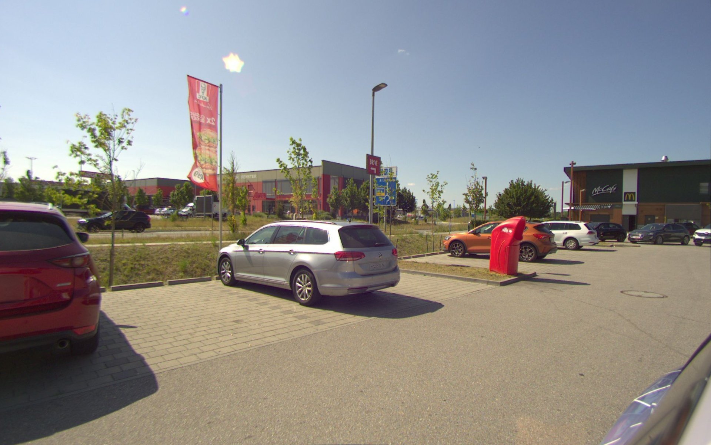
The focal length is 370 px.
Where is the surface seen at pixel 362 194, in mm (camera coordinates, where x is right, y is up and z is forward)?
(2247, 4296, 69991)

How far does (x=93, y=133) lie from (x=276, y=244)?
7.65 m

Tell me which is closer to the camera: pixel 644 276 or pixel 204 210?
pixel 644 276

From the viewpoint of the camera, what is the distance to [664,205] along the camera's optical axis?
50.4 meters

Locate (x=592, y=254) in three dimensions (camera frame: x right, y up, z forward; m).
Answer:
(10.48, -1.52, 15.92)

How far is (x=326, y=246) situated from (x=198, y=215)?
171ft

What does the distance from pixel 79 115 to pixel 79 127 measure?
1.10 ft

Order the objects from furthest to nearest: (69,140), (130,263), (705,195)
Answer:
1. (705,195)
2. (130,263)
3. (69,140)

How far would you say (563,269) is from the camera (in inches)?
438

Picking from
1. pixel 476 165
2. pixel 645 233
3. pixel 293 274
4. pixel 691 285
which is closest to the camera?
pixel 293 274

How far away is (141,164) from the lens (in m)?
11.6

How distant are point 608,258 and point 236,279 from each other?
45.5 feet

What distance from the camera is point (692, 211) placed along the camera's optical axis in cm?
4798

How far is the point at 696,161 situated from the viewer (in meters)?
47.3

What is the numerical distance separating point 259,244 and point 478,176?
2734 centimetres

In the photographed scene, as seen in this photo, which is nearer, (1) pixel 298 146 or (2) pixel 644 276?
(2) pixel 644 276

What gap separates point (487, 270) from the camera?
9.75 meters

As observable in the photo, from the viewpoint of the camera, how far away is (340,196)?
209ft

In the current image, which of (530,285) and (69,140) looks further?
(69,140)

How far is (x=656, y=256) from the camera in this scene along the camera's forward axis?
49.8 ft

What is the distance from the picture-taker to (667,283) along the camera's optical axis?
28.8 ft

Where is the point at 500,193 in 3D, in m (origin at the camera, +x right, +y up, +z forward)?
(19.42, 3.13, 47.54)

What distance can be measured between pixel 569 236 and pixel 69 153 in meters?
21.4
